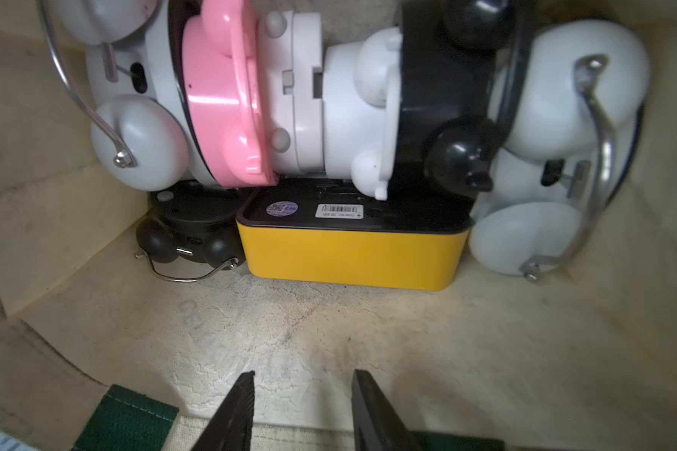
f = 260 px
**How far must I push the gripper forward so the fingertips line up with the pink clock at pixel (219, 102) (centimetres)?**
6.1

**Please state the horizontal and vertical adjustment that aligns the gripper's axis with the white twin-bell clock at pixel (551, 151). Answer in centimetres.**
right by 8.6, up by 7.1

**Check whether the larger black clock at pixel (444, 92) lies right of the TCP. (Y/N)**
Y

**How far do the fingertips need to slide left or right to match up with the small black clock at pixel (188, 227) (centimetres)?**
left by 7.6

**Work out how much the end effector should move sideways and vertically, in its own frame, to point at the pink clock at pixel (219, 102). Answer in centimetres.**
left by 3.9, up by 8.6

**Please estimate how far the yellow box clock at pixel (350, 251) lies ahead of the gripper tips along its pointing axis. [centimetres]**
6.0

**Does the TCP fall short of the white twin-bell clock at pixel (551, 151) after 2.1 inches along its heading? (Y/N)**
N

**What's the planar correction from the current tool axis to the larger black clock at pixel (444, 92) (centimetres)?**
right by 4.9, up by 8.9

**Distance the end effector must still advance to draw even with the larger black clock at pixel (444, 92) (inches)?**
1.7

